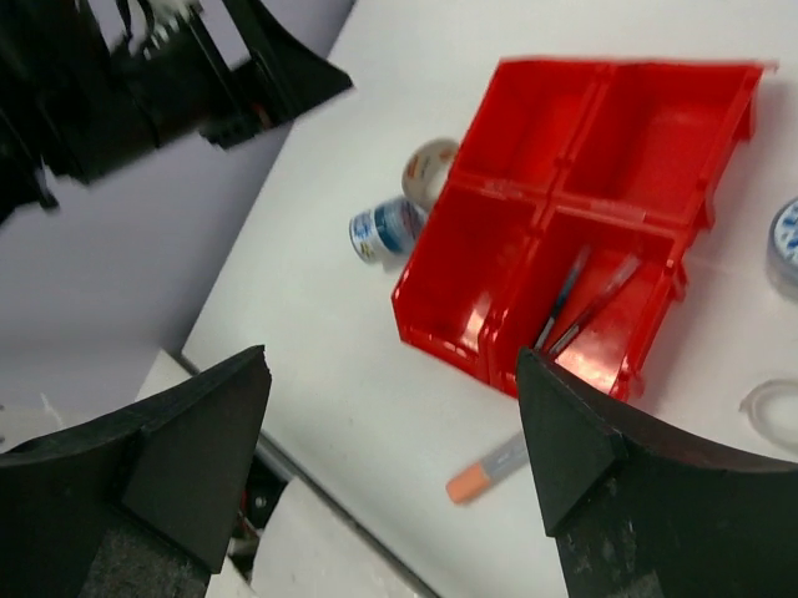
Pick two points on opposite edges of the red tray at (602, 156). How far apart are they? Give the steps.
Physical size: about 33.2 cm
Edges: (497, 387), (639, 62)
Size in pixels = sqrt((639 - 497)^2 + (387 - 62)^2) = 355 px
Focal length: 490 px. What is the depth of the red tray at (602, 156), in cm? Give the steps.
Distance = focal length * physical size / size in pixels = 490 * 33.2 / 355 = 45.8 cm
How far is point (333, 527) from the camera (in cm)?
54.6
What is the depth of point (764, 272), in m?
0.40
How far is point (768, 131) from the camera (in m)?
0.43
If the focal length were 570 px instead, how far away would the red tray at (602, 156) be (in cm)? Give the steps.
Distance = focal length * physical size / size in pixels = 570 * 33.2 / 355 = 53.3 cm
